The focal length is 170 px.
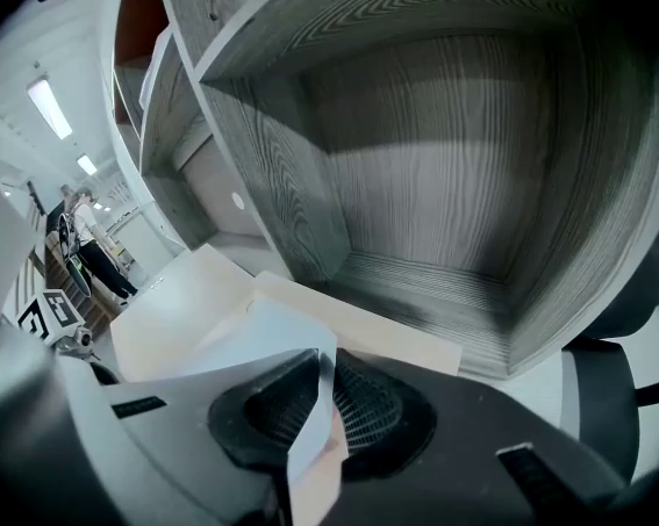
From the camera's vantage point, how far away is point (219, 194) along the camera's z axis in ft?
1.442

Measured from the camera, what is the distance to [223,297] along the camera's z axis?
0.289 m

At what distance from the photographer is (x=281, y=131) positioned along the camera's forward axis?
0.148 meters

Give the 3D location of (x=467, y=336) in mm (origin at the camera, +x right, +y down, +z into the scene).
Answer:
(151, 79, 154)

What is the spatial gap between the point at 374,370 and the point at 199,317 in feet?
1.056

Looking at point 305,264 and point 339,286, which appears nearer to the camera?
point 305,264

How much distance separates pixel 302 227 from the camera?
202mm

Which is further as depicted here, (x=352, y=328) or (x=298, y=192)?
(x=298, y=192)

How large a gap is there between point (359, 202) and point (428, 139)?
0.390ft

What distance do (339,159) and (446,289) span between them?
22.0 cm

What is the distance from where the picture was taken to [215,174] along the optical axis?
0.381m

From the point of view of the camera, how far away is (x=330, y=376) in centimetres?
9.8

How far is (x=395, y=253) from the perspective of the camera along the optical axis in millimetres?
264

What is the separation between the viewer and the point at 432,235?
21.1 cm

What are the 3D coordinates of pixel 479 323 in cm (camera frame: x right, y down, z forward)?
(17.1, 6.8, 15.8)

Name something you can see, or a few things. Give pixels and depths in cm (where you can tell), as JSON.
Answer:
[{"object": "folder", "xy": [402, 338], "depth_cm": 12.3}, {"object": "sheet", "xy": [263, 338]}]

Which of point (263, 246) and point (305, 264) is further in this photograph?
point (263, 246)

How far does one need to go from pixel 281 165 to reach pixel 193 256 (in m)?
0.373
